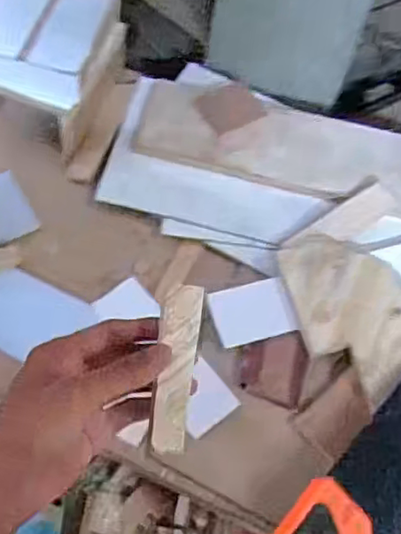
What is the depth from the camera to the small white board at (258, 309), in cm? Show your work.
Edge pixels: (213, 324), (290, 303)
Actual size across the view ≈ 9.8 cm
Apparent size = √((290 - 213)² + (324 - 303)²) = 80 px
Focal length ≈ 600 px
Distance = focal length · actual size / apparent size = 600 · 9.8 / 80 = 73.5 cm
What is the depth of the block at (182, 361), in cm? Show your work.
Edge pixels: (183, 284), (164, 453)
Actual size across the view ≈ 10.2 cm
Apparent size = √((183 - 164)² + (453 - 284)²) = 170 px
Distance = focal length · actual size / apparent size = 600 · 10.2 / 170 = 36.0 cm
